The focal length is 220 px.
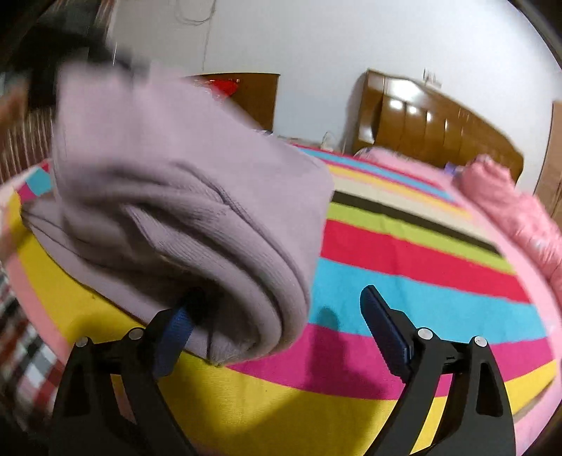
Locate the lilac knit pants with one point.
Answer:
[183,196]

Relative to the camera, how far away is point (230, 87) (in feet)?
4.139

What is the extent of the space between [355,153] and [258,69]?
0.943 m

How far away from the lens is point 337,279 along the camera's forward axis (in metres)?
0.160

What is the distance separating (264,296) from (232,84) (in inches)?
65.19

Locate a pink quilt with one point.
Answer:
[520,218]

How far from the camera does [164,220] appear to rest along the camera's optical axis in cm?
6.9

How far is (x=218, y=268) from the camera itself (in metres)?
0.070

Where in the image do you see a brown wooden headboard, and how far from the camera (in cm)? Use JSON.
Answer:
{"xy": [432, 119], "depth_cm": 109.3}

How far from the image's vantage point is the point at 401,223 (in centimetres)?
24.1

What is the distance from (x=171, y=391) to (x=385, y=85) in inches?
65.55

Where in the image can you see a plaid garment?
(21, 344)

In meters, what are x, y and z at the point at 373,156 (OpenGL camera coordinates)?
(0.485, 0.410, -1.026)

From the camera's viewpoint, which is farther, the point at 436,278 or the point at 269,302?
the point at 436,278

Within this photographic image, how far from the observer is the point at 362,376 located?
98 millimetres

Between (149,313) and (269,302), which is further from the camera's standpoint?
(149,313)

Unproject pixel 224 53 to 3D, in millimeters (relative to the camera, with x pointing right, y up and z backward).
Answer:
(-435, 1387, -1190)

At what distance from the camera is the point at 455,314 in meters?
0.131

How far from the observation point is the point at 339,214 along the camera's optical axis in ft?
0.773

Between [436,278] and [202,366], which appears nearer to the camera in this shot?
[202,366]

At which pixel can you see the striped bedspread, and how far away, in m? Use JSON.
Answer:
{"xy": [404, 253], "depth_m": 0.195}
